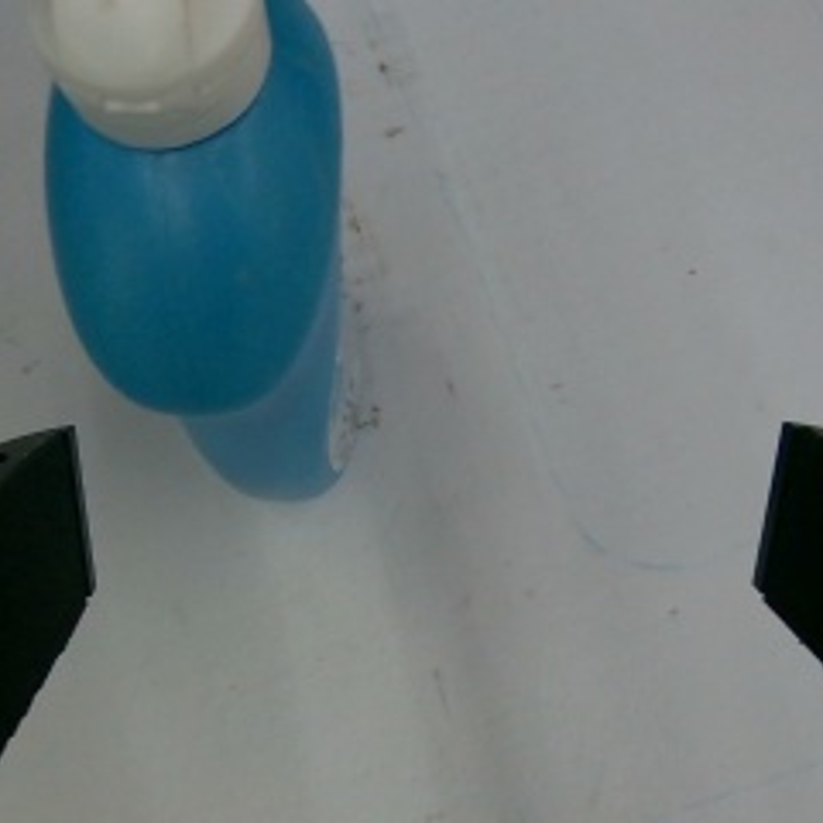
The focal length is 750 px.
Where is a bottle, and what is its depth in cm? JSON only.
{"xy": [193, 128], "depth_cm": 10.7}
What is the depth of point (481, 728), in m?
0.249
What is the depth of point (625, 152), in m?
0.295
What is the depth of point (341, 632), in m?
0.258
